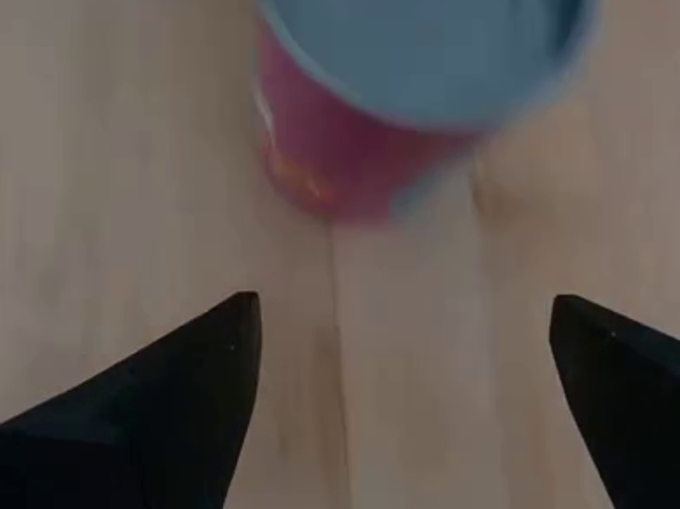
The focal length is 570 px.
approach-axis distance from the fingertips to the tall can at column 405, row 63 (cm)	1.6
